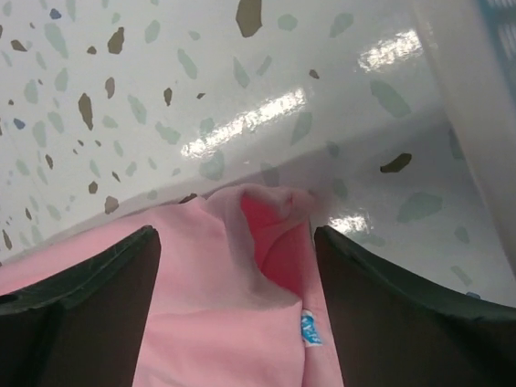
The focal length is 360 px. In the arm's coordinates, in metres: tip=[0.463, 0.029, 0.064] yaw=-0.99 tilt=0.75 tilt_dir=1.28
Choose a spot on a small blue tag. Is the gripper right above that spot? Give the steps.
Small blue tag: at (311, 339)
Going straight down, the gripper lands at: (282, 201)
Error right in the picture ~ 0.018 m
Error up in the picture ~ -0.087 m
Picture right, in the arm's axes = (cos(yaw), sin(yaw)) = (cos(-0.99), sin(-0.99)) = (0.549, -0.836)
Picture up, in the arm's axes = (-sin(yaw), cos(yaw)) = (0.836, 0.549)
Move = error right * picture right + error up * picture up = 0.018 * (0.549, -0.836) + (-0.087) * (0.836, 0.549) = (-0.063, -0.063) m
New position = tip + move = (0.463, 0.029) + (-0.063, -0.063) = (0.400, -0.034) m
Distance to move = sqrt((-0.063)**2 + (-0.063)**2) = 0.089 m
Lined up (within 0.02 m)? 0.089 >= 0.02, so no
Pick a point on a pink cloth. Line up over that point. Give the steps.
Pink cloth: at (238, 276)
Going straight down, the gripper lands at: (282, 201)
Error right in the picture ~ -0.020 m
Error up in the picture ~ -0.045 m
Picture right, in the arm's axes = (cos(yaw), sin(yaw)) = (cos(-0.99), sin(-0.99)) = (0.549, -0.836)
Picture up, in the arm's axes = (-sin(yaw), cos(yaw)) = (0.836, 0.549)
Move = error right * picture right + error up * picture up = -0.020 * (0.549, -0.836) + (-0.045) * (0.836, 0.549) = (-0.049, -0.008) m
New position = tip + move = (0.463, 0.029) + (-0.049, -0.008) = (0.414, 0.021) m
Distance to move = sqrt((-0.049)**2 + (-0.008)**2) = 0.050 m
Lined up before moving (within 0.02 m)? 0.050 >= 0.02, so no
